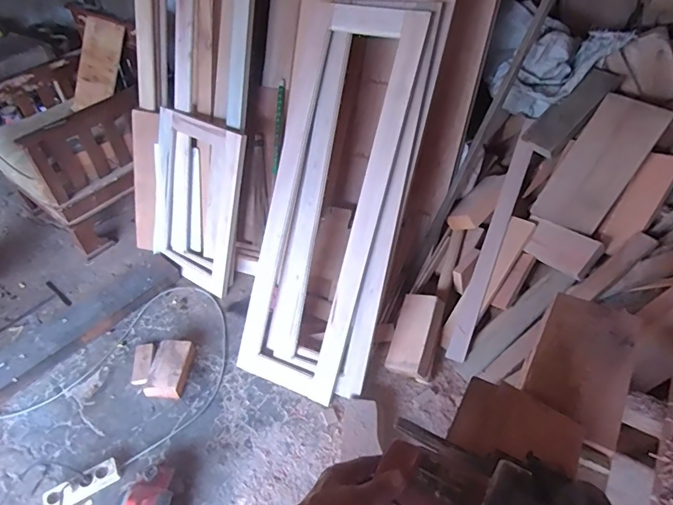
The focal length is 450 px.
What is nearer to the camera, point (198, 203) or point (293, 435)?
point (293, 435)

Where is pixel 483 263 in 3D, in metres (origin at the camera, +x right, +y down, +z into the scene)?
(0.497, 0.038, 1.565)

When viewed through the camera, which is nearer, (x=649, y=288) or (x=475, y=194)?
(x=649, y=288)

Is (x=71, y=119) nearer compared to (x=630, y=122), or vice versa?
(x=630, y=122)

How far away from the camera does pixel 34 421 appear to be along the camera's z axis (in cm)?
137.7

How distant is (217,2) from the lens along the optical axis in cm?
150.6

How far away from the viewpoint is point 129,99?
1.811 metres

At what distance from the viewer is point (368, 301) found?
1384 mm

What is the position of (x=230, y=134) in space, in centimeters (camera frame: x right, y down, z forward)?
(-36.3, -40.3, 150.9)

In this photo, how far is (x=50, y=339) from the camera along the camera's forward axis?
1537mm

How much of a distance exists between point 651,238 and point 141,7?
1.922 meters

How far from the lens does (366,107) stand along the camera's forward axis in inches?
62.80

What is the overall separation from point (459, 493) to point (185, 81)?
164.6 centimetres

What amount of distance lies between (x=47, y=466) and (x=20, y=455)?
0.422ft

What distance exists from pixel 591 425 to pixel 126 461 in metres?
1.220

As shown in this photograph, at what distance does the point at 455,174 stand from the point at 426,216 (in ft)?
0.563

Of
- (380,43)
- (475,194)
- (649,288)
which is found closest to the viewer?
(649,288)

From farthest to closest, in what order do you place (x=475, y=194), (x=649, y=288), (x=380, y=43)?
(x=475, y=194)
(x=380, y=43)
(x=649, y=288)

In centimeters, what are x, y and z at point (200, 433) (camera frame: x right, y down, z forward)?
(-41.9, 55.5, 135.2)

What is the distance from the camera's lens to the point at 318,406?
1.420 metres

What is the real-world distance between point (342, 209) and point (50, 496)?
4.119 ft

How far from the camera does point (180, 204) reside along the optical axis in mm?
1822

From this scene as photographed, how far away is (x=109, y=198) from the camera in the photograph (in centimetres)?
182.9
